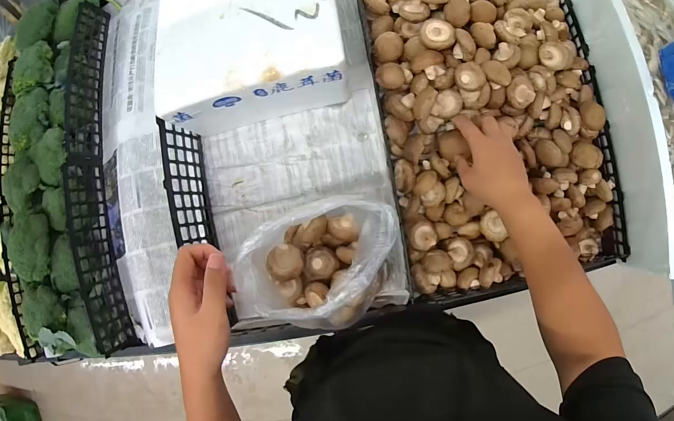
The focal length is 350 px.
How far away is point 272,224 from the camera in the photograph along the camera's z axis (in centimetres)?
35.5

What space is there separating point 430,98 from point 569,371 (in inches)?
15.47

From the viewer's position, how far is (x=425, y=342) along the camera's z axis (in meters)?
0.41

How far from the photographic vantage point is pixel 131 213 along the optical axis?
1.774 feet

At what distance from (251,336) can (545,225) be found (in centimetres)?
45.7

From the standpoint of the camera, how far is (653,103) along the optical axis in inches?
13.38

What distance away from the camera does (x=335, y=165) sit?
57.5cm

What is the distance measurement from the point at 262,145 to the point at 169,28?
25.9 cm

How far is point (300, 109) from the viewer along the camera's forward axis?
559 millimetres

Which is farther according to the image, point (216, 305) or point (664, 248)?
point (664, 248)

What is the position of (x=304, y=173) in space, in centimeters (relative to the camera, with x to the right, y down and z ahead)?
(-5.5, -6.1, 57.3)

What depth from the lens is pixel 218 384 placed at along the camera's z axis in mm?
300

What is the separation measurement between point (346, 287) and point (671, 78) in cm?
61.0

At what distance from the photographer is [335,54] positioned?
0.40 metres

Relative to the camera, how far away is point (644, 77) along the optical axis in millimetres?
342

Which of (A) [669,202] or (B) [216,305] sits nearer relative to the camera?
(B) [216,305]

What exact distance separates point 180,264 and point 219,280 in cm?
4.9

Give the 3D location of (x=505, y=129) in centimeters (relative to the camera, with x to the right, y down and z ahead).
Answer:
(22.8, -11.6, 42.9)

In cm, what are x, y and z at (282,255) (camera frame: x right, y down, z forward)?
(-7.0, 5.6, 44.0)

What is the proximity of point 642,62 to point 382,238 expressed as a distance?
491 mm
